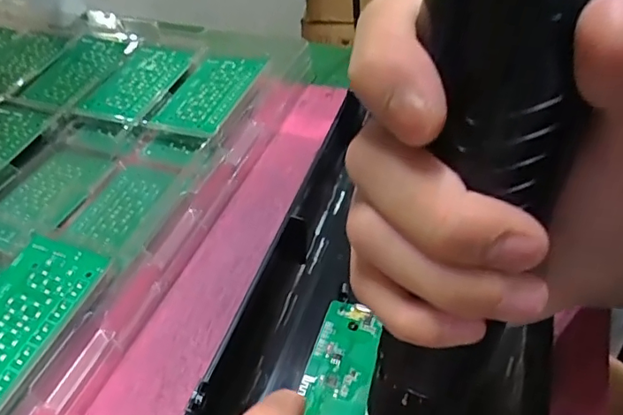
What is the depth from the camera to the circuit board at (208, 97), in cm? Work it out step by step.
Edges: (150, 121), (265, 59)
Physical size parallel to the image plane ≈ 10.7 cm
Apparent size = √((265 - 150)² + (121 - 59)²) = 131 px
Focal length ≈ 530 px
Depth = focal length × physical size / apparent size = 530 × 10.7 / 131 = 43.3 cm
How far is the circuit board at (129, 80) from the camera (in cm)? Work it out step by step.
Edges: (77, 108), (193, 53)
Physical size parallel to the image plane ≈ 11.1 cm
Apparent size = √((193 - 77)² + (108 - 53)²) = 128 px
Depth = focal length × physical size / apparent size = 530 × 11.1 / 128 = 46.0 cm
